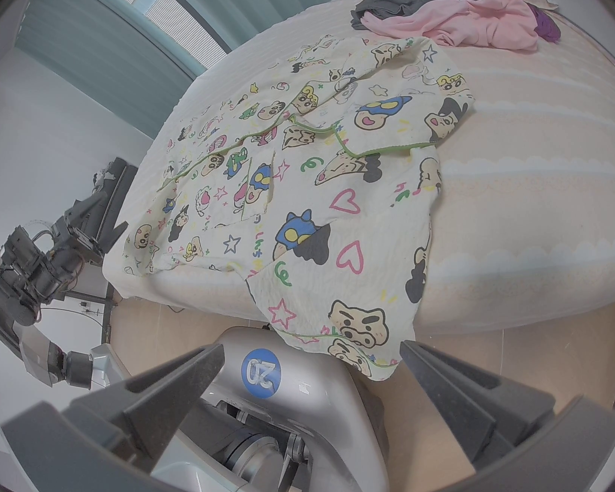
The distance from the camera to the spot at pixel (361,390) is 11.8 inches.
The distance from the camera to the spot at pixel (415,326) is 5.1 inches.
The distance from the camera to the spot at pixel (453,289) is 4.4 inches.
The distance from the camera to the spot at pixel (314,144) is 7.3 inches.
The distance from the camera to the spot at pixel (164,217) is 12.5 inches.
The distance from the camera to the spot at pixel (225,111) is 14.1 inches.
